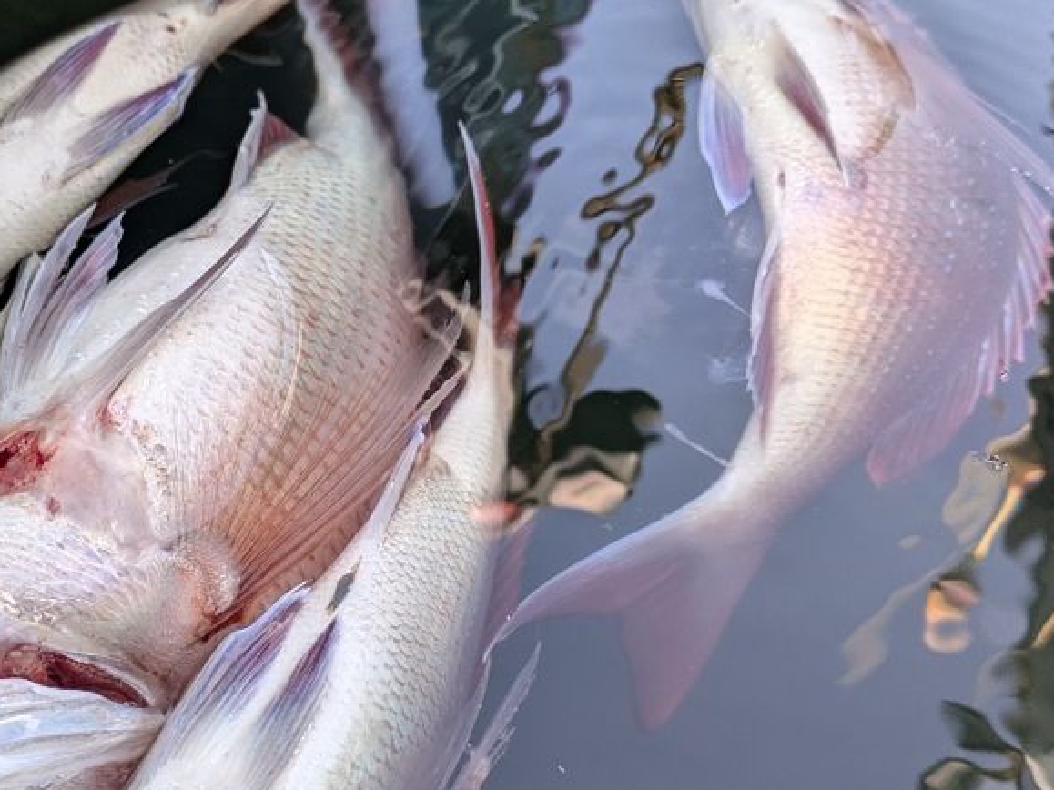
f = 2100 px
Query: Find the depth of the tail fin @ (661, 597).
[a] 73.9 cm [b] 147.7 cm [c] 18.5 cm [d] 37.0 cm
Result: a
